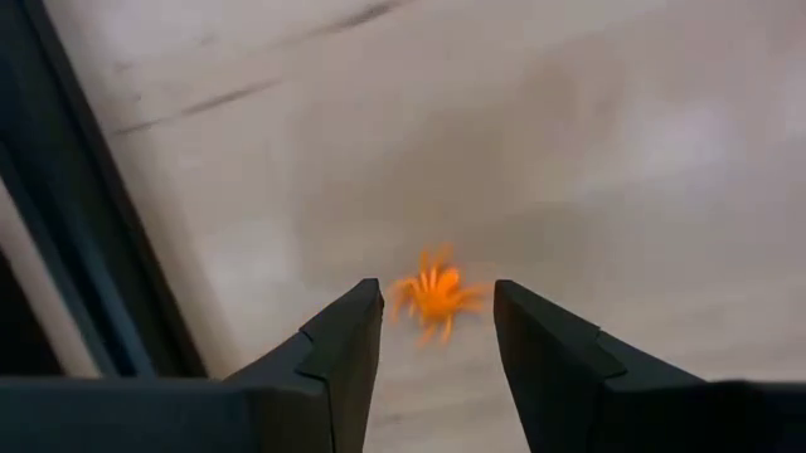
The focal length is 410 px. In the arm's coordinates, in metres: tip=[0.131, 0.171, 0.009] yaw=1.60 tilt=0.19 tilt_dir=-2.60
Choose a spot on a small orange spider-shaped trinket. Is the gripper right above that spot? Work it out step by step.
Small orange spider-shaped trinket: at (435, 298)
Where the gripper would land: (444, 276)
Error right in the image: about -0.002 m
Error up in the image: about -0.007 m
Image right, in the arm's axes = (cos(yaw), sin(yaw)) = (cos(1.60), sin(1.60)) = (-0.029, 1.000)
Image up, in the arm's axes = (-sin(yaw), cos(yaw)) = (-1.000, -0.029)
Move = error right * image right + error up * image up = -0.002 * (-0.029, 1.000) + (-0.007) * (-1.000, -0.029) = (0.007, -0.002) m
New position = tip + move = (0.131, 0.171) + (0.007, -0.002) = (0.138, 0.169) m
Length of the move = sqrt(0.007^2 + (-0.002)^2) = 0.007 m
Lined up (within 0.02 m)? 0.007 < 0.02, so yes
